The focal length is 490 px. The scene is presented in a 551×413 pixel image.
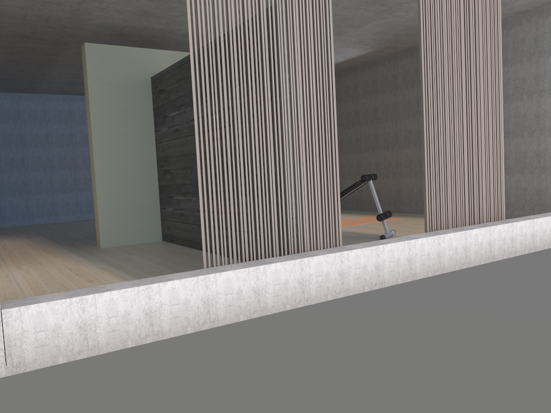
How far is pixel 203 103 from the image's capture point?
296 centimetres

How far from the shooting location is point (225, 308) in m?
2.84

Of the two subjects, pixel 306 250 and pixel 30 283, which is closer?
pixel 306 250

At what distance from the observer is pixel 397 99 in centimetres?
847

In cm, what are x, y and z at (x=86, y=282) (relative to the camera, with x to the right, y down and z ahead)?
(-156, 63, 403)

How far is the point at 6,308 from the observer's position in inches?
88.1

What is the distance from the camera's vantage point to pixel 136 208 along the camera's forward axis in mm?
6304

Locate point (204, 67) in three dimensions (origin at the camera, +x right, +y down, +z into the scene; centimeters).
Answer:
(-73, -142, 499)

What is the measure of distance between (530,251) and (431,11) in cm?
236

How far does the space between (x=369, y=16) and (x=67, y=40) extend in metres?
4.06

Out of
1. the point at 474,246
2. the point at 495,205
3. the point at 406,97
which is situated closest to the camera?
the point at 474,246

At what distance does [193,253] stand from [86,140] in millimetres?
6901

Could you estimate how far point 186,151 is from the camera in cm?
557

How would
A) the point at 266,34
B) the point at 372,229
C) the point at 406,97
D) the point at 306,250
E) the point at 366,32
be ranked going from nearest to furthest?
the point at 266,34, the point at 306,250, the point at 372,229, the point at 366,32, the point at 406,97

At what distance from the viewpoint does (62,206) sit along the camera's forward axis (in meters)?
10.7

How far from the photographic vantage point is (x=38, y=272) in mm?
4618

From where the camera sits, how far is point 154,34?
6605mm

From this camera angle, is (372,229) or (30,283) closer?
(30,283)

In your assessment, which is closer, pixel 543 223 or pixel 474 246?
pixel 474 246

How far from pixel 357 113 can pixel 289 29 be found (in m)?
6.27

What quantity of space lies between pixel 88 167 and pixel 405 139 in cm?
694

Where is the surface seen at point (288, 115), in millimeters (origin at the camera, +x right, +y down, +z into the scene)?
(89, -616, 3292)

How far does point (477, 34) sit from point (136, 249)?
14.0ft
